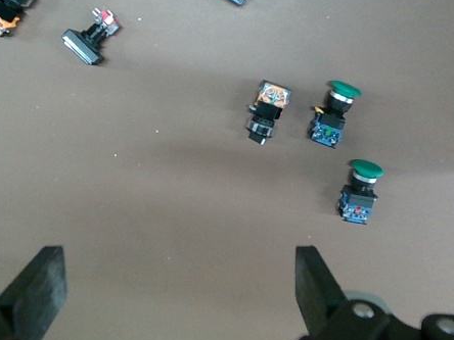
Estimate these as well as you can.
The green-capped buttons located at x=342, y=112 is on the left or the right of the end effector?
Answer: Right.
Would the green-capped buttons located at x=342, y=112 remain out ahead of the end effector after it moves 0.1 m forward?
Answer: Yes.
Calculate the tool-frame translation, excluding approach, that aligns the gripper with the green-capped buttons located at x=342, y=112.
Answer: 0.184 m right / 0.030 m up.
